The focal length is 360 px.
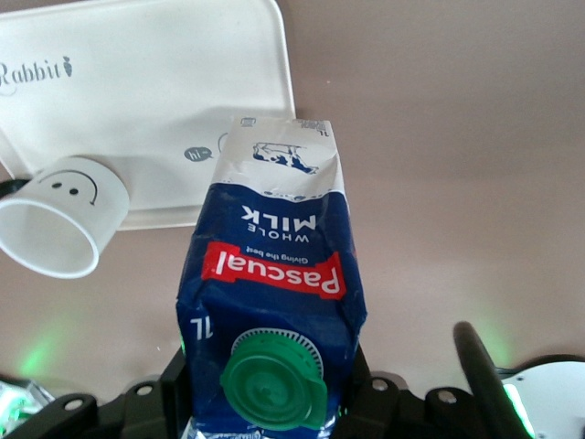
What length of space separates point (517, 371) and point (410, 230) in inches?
14.32

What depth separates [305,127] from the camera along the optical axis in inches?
9.44

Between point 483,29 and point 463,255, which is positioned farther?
point 463,255

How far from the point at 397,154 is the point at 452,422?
0.280 m

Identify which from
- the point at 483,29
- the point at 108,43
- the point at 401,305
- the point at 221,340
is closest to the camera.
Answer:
the point at 221,340

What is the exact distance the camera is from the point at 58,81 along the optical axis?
314 millimetres

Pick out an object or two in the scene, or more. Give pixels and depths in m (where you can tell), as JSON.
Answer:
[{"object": "tray", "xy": [156, 83], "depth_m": 0.310}, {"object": "cup", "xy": [60, 219]}, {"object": "milk", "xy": [275, 274], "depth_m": 0.125}]

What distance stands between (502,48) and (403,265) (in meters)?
0.248

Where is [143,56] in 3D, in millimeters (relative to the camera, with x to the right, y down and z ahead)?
(-128, -139, 296)

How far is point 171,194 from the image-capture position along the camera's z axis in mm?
382

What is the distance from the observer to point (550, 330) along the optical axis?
19.45 inches

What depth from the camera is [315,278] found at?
0.413 feet

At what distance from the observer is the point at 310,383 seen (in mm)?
104

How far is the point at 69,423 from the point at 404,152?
319 mm

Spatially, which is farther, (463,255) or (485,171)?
(463,255)

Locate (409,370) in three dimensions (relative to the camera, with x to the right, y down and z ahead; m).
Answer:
(0.189, 0.248, 0.583)

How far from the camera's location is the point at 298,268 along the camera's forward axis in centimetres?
13.0

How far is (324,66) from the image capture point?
0.969 feet
